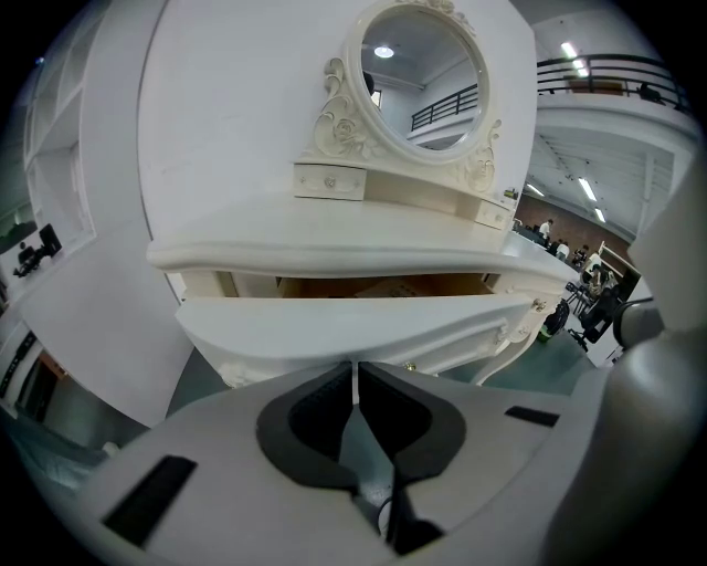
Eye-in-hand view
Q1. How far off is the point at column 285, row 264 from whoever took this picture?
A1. 5.1 in

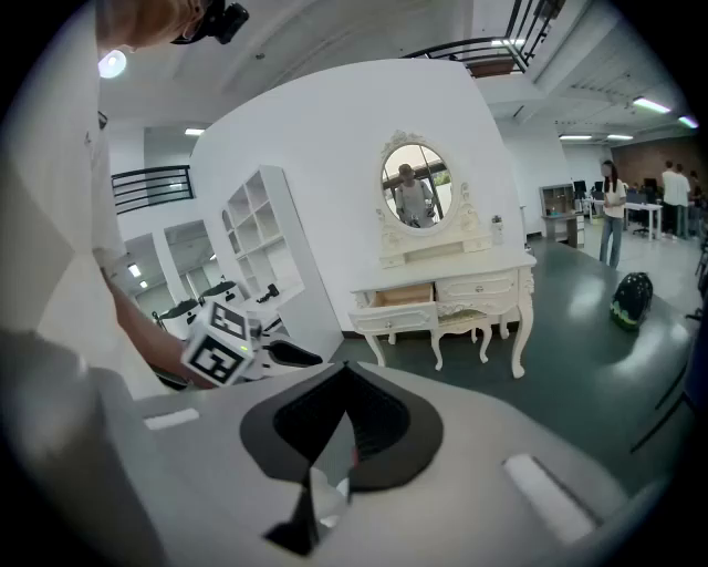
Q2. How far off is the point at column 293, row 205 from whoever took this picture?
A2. 56.6 in

